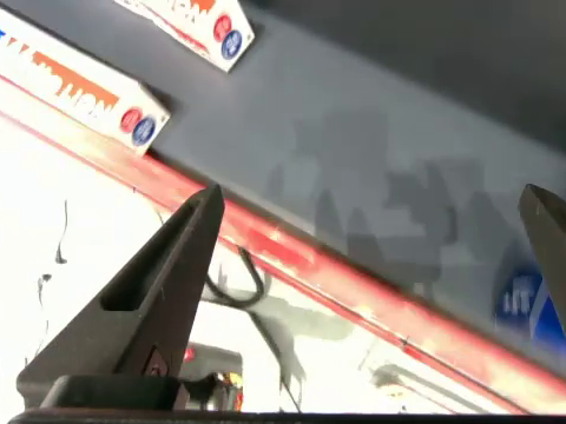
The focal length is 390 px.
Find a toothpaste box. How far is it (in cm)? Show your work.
Pixel: (83, 87)
Opposite edges: (44, 100), (72, 47)
Apparent size = √((72 − 44)² + (100 − 47)²) = 60 px
True size ≈ 3.9 cm
Depth = focal length × true size / apparent size = 390 × 3.9 / 60 = 25.4 cm
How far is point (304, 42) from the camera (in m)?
0.305
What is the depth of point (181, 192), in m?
0.278
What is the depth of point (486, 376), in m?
0.255
